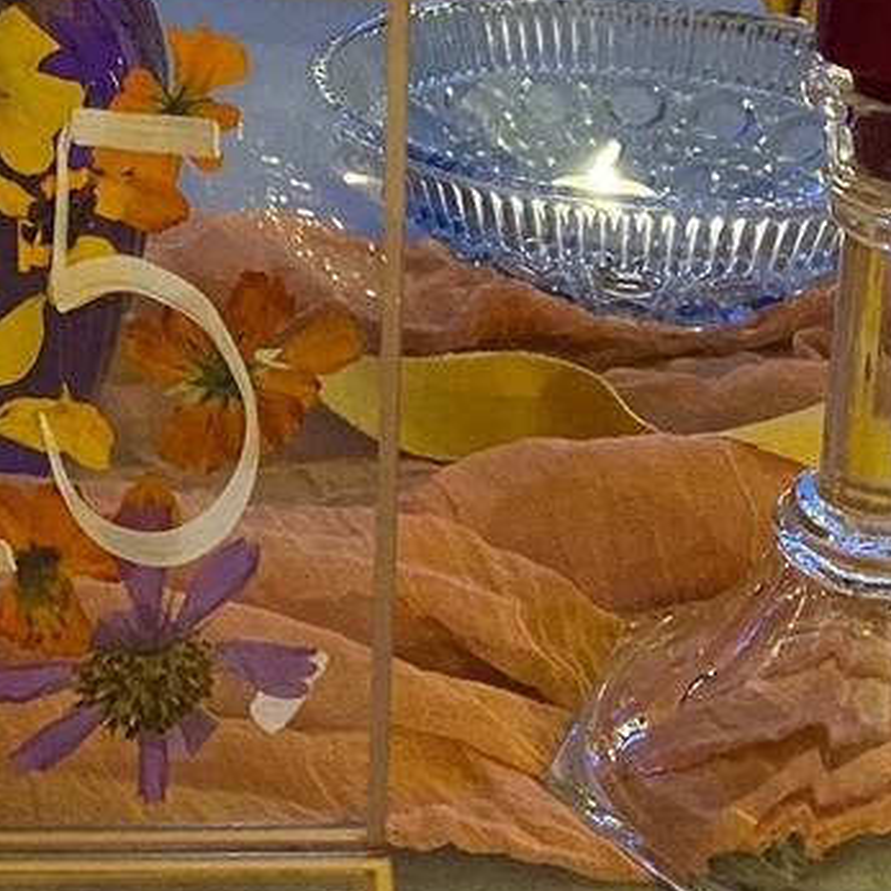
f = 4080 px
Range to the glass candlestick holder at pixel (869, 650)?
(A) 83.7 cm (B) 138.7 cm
(A) 83.7 cm
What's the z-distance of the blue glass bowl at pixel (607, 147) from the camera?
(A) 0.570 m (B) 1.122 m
(B) 1.122 m
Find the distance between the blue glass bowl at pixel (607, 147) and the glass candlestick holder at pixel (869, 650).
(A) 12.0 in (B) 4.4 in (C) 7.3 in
(A) 12.0 in
